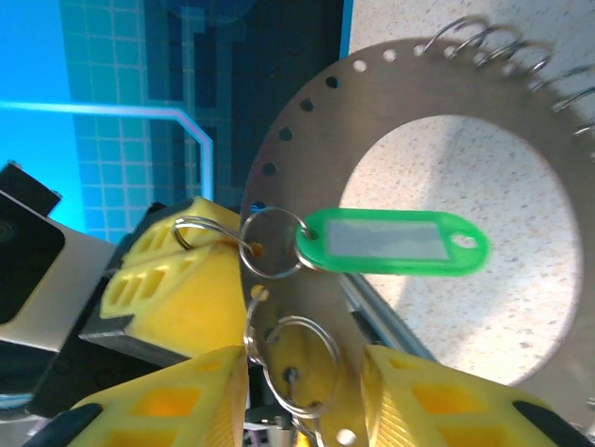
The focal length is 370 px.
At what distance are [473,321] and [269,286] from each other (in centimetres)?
23.1

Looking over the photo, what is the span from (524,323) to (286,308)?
0.648 ft

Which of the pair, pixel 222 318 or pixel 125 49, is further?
pixel 125 49

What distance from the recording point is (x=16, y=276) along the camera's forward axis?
13.3cm

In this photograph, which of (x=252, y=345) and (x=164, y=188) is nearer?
(x=252, y=345)

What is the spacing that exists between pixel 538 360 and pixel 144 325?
22.7cm

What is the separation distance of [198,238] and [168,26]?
0.561 m

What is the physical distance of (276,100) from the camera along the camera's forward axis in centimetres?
61.5

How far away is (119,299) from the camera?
0.384ft

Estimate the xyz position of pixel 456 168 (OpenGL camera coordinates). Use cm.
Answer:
(12.9, 4.4, -29.7)

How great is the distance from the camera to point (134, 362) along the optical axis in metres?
0.141

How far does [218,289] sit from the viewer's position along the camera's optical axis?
0.099 metres

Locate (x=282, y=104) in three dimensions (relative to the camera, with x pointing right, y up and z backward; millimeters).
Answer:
(-25, 199, -619)

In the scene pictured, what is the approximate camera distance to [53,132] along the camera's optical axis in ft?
1.811

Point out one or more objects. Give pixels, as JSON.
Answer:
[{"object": "green key", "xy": [391, 245]}]

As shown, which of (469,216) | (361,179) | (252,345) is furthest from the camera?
(361,179)

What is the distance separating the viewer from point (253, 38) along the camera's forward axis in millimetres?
581

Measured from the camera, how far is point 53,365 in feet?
0.423
